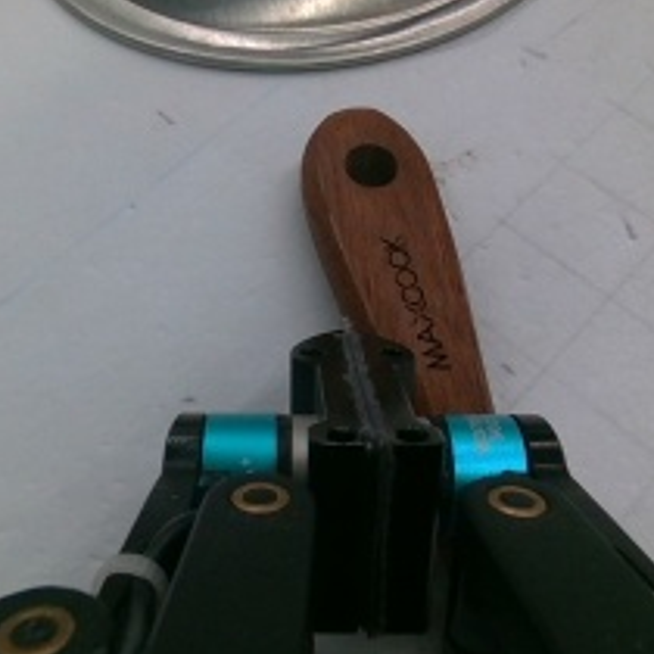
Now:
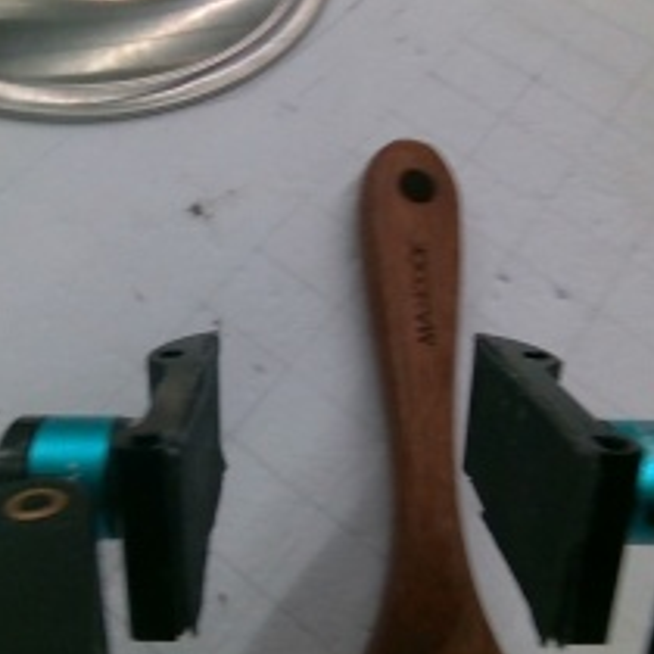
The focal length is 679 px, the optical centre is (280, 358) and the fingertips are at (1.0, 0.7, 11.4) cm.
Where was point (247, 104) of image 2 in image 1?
[485, 50]
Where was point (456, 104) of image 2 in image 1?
out of view
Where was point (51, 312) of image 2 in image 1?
[255, 286]
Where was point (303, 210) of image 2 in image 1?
[559, 175]
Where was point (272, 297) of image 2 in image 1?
[522, 280]
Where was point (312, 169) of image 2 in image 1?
[570, 127]
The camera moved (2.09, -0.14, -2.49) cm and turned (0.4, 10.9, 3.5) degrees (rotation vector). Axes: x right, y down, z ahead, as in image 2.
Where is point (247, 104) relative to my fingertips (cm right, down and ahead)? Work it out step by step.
Same point in image 1: (485, 50)
Lens distortion: small
Without the rotation = (485, 50) rotated by (-0.4, -10.9, -3.5) degrees = (332, 59)
Parallax in x = 332 - 247 = 85 px
Pixels from centre = 332 - 280 = 52 px
Depth = (focal length × move right - pixels from centre × move ahead) / parallax = (679 × 2.09 - 52 × (-2.49)) / 85 = (1419.11 - (-129.48)) / 85 = 1548.59 / 85 = 18.2 cm
Right of the camera = (x - centre x) × depth / focal length = (247 - 280) × 18.2 / 679 = -0.9 cm
Down from the camera = (y - centre y) × depth / focal length = (104 - 358) × 18.2 / 679 = -6.8 cm
From the fingertips = (right, down, depth) - fingertips = (-0.9, -6.8, 18.2) - (1.0, 0.7, 11.4) = (-1.9, -7.5, 6.8) cm
Is that point where the fingertips would close? no
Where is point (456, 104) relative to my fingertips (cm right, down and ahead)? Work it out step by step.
Same point in image 1: out of view, so can't triangulate
Depth by eye ≈ 18.7 cm
Right of the camera = (x - centre x) × depth / focal length = (456 - 280) × 18.7 / 679 = 4.8 cm
Down from the camera = (y - centre y) × depth / focal length = (104 - 358) × 18.7 / 679 = -7.0 cm
From the fingertips = (right, down, depth) - fingertips = (4.8, -7.0, 18.7) - (1.0, 0.7, 11.4) = (3.8, -7.7, 7.3) cm
Is that point where the fingertips would close? no
